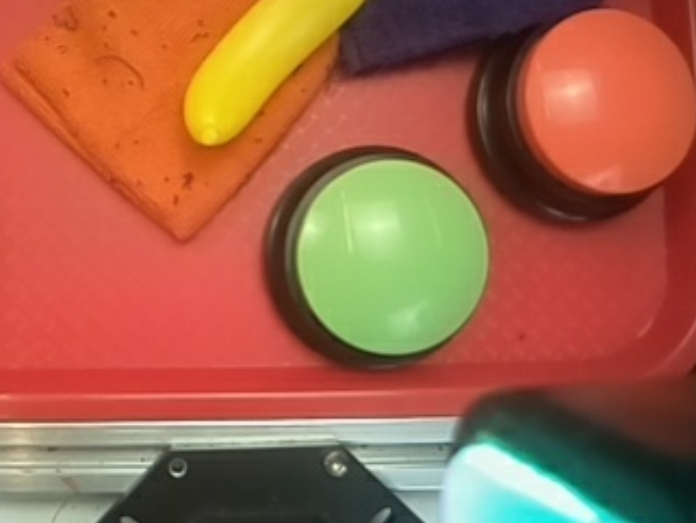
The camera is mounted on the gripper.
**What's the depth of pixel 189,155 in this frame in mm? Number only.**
265

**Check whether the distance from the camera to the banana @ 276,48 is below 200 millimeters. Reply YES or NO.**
NO

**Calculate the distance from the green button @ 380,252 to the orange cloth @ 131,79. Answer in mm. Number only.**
112

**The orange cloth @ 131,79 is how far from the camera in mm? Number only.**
258

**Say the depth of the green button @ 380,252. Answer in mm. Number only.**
262

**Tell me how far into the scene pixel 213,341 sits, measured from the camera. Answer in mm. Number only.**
278

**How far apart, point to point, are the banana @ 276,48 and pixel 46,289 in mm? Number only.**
126

